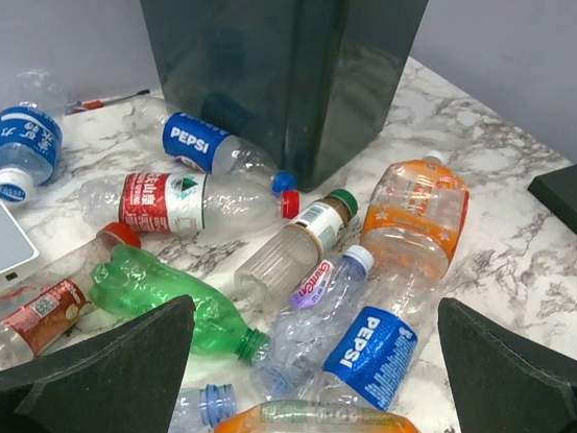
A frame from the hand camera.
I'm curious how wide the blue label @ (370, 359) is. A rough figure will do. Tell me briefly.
62 millimetres wide.

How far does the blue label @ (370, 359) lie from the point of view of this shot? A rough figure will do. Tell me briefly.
Estimated at 345 millimetres.

